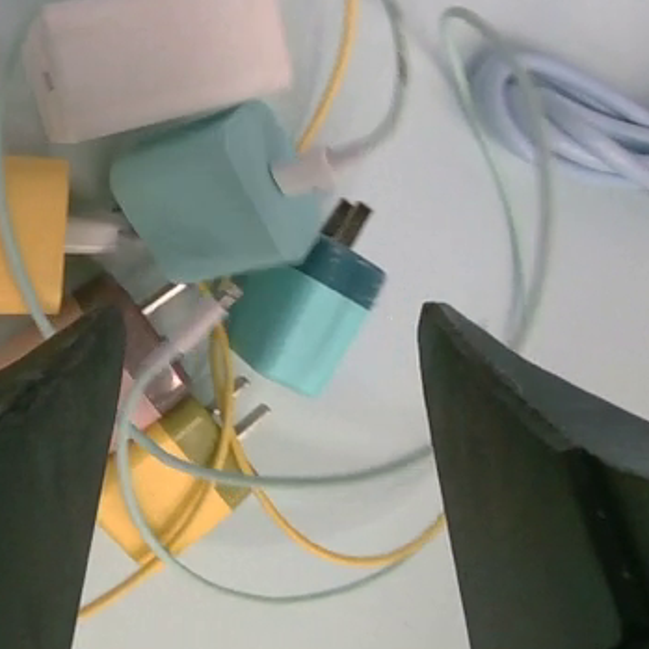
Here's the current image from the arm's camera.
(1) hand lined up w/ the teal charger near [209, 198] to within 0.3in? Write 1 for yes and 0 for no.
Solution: 0
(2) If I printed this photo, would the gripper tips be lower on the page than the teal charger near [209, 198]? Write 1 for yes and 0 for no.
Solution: 1
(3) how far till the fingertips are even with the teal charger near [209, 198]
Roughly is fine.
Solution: ~4cm
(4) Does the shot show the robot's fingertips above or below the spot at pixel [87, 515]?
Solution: above
